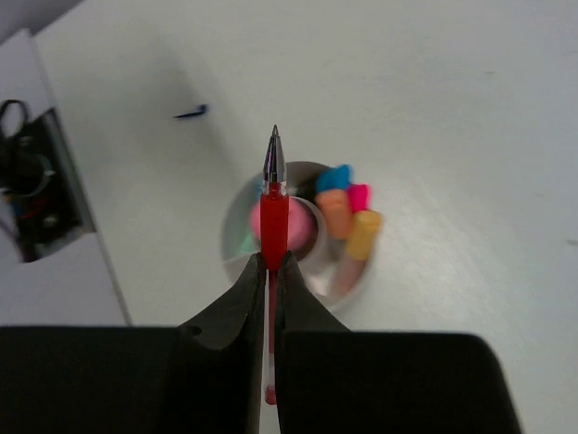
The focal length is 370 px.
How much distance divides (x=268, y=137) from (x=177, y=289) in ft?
0.737

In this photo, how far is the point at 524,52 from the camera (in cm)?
41.4

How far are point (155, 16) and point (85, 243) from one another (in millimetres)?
368

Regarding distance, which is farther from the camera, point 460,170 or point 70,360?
point 460,170

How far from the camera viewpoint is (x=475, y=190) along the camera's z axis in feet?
1.289

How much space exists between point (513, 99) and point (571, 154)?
0.085 meters

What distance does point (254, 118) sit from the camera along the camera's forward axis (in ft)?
1.589

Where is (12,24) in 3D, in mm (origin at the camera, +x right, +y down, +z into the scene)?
(-485, -337, 641)

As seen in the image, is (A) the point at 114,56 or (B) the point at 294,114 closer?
(B) the point at 294,114

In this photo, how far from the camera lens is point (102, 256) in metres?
0.492

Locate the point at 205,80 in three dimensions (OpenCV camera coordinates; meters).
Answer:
(-0.118, -0.194, 0.519)

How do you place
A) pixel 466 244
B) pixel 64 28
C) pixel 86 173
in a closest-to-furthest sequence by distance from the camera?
pixel 466 244 → pixel 86 173 → pixel 64 28

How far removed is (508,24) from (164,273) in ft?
1.689

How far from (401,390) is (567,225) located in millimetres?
430

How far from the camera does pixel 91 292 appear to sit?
18.99 inches

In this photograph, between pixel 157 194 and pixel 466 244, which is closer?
pixel 466 244

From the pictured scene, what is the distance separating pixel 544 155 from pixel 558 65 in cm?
10.8

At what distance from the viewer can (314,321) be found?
0.082 metres

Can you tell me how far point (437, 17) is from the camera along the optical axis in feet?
1.481

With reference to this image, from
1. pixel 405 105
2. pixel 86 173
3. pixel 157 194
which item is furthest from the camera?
pixel 86 173

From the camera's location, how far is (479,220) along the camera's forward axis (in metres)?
0.385

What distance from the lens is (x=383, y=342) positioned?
0.033 meters

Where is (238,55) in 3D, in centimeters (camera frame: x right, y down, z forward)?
(-7.2, -22.8, 51.5)
